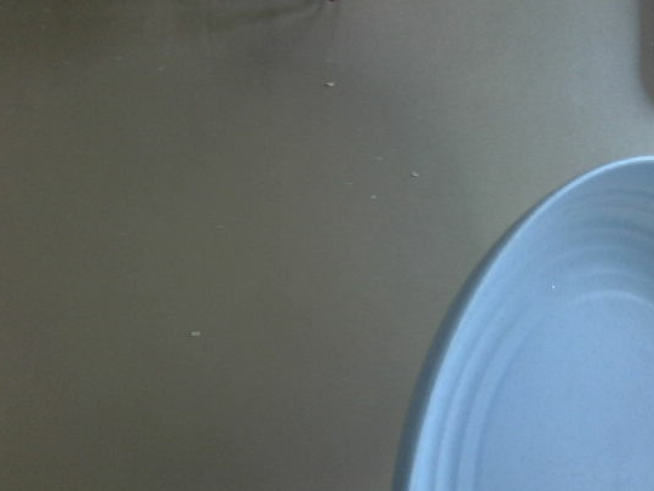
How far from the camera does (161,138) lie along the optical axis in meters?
0.26

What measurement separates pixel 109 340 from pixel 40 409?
3.8 centimetres

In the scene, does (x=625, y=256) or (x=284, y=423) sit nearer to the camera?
(x=625, y=256)

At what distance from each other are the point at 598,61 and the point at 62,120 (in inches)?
12.98

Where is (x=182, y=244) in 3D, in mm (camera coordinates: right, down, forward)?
(-68, -1, 267)

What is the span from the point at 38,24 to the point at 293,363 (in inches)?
7.58

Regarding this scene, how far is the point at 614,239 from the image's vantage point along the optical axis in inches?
8.00

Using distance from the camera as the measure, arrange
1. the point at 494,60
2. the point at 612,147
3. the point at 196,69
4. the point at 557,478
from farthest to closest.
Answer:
the point at 612,147 → the point at 494,60 → the point at 196,69 → the point at 557,478

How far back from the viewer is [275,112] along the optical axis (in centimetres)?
28.5

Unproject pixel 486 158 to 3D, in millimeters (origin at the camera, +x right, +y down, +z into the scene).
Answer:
(96, -52, 333)

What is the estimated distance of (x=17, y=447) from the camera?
23.9 centimetres

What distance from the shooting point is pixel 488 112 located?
33.4cm

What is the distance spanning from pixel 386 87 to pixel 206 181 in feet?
0.37

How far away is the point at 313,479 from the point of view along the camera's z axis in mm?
289

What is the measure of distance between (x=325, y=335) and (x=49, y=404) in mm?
128

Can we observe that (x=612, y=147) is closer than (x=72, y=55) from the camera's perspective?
No

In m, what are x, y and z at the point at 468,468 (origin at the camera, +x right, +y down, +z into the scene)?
(0.047, 0.074, 0.185)

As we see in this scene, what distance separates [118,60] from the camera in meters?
0.26

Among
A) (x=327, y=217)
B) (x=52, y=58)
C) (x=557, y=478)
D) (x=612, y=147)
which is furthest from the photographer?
(x=612, y=147)

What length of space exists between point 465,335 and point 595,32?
11.45 inches

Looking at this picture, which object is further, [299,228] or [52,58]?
[299,228]

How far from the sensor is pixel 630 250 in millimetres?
207

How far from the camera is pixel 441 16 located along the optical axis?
32.3 cm
